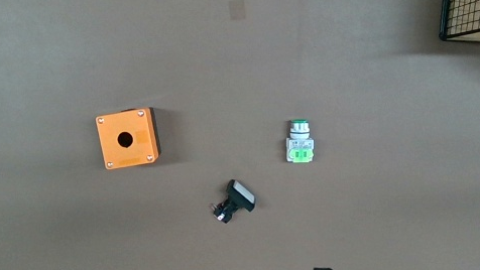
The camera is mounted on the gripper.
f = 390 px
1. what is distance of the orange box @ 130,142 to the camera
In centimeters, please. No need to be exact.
Approximately 55 centimeters.
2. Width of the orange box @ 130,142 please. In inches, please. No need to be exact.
About 3 inches across.
